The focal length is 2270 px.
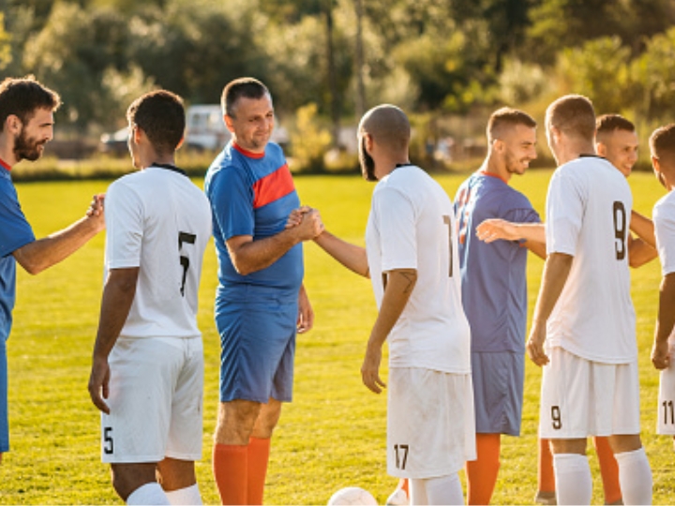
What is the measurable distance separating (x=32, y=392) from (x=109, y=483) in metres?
6.78

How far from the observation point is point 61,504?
14.5 m

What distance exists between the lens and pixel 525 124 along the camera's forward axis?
530 inches

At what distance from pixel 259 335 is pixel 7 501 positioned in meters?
2.85

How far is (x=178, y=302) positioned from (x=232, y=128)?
7.20ft

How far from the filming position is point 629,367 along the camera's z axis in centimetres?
1174

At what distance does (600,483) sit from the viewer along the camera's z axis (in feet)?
50.4

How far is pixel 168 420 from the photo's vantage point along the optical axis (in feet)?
34.5

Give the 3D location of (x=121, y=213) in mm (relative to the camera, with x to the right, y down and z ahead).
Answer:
(-971, -179, 10194)

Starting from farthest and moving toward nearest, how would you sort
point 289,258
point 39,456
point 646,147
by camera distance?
point 646,147 → point 39,456 → point 289,258

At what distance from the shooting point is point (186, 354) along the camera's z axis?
10.6 metres

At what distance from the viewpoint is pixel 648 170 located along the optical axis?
6920cm

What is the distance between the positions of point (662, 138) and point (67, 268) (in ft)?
102

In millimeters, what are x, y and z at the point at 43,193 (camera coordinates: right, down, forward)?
(-9350, -1894, 72141)

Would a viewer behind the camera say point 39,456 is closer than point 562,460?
No

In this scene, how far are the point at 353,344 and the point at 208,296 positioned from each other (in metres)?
9.53

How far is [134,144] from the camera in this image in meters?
10.9

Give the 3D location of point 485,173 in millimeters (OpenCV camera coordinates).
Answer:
(885, -475, 13637)

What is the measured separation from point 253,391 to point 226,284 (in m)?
0.67

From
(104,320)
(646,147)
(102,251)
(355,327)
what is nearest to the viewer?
(104,320)

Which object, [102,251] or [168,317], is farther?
[102,251]

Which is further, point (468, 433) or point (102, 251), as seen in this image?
point (102, 251)

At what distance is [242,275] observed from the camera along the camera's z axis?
41.6 feet
